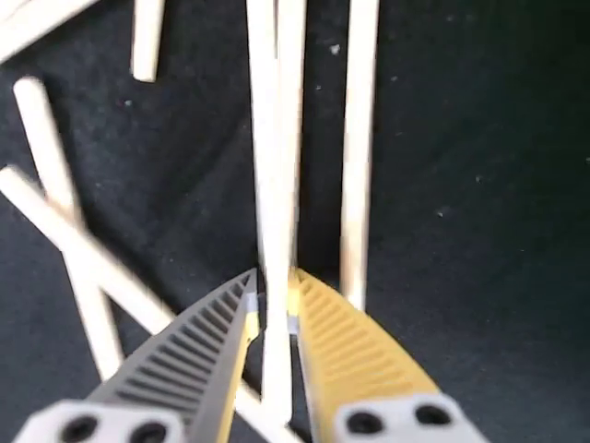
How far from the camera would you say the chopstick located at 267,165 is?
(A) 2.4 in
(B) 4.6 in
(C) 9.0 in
(B) 4.6 in
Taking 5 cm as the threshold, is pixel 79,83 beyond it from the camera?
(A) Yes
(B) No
(A) Yes
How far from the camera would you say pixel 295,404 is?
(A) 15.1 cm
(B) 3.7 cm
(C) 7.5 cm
(A) 15.1 cm
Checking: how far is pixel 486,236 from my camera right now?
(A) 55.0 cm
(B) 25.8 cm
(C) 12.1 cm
(C) 12.1 cm
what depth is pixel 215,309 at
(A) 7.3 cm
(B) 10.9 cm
(B) 10.9 cm
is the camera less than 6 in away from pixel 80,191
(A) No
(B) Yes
(B) Yes
